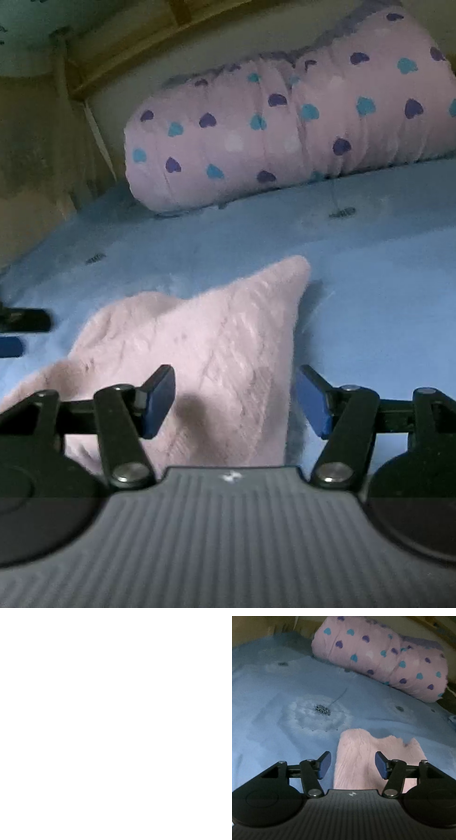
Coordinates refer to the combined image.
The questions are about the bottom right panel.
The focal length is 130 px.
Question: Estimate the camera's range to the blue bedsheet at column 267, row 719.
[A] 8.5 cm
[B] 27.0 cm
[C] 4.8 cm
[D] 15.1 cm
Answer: [B] 27.0 cm

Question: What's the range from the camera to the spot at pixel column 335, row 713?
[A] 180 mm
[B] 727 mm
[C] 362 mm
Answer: [C] 362 mm

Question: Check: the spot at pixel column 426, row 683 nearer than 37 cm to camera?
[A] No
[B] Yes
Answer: [A] No

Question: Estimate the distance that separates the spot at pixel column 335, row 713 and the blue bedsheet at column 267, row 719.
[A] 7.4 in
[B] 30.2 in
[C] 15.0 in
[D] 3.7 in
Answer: [A] 7.4 in

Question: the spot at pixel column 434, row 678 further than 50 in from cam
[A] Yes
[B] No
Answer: [B] No

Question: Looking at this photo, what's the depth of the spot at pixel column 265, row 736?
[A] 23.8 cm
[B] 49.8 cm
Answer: [A] 23.8 cm

